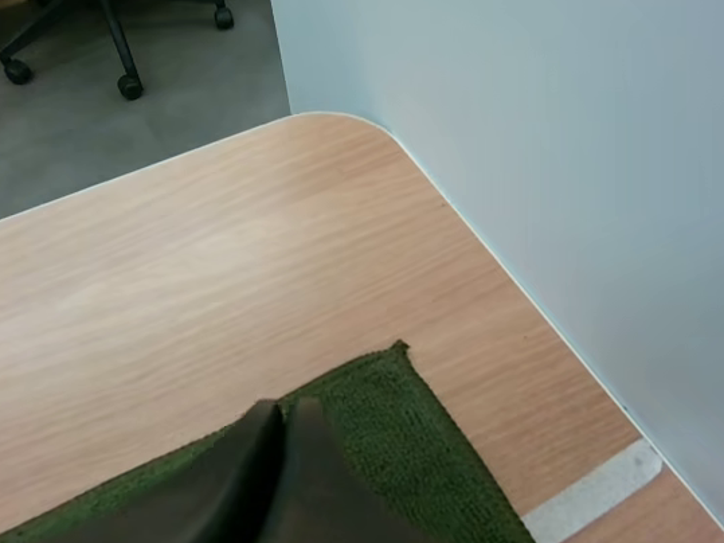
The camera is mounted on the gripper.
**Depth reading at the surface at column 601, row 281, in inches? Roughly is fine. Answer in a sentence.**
The surface at column 601, row 281 sits about 7 in away.

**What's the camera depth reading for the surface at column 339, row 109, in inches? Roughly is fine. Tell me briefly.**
Maybe 13 in.

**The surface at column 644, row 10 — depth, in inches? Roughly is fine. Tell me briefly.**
5 in or so.

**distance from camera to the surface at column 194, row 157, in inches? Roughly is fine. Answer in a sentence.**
I'd estimate 10 in.

